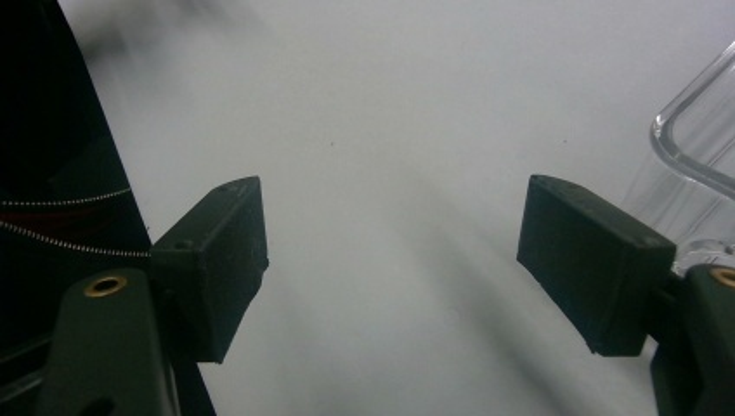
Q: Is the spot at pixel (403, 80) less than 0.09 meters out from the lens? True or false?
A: False.
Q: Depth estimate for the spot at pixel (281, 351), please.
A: The depth is 0.16 meters.
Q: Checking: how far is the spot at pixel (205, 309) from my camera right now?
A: It's roughly 0.07 meters from the lens.
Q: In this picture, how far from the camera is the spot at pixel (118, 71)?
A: I'd estimate 0.31 meters.
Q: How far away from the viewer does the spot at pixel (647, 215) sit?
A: 0.14 meters from the camera.
